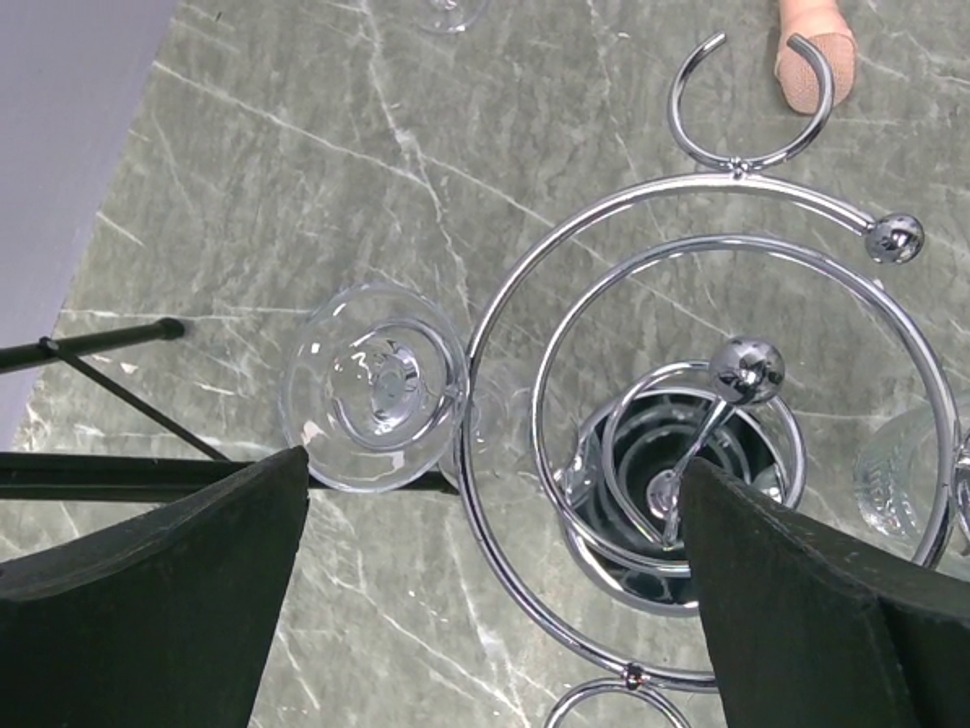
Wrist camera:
Q: Ignoring left-right and up-down, how far ahead of the fingers along the tool axis is the black metal tripod located at (30, 475) in cm?
A: 5.3
Q: Checking alignment with the black metal tripod located at (30, 475): does the arm go left or right?
A: left
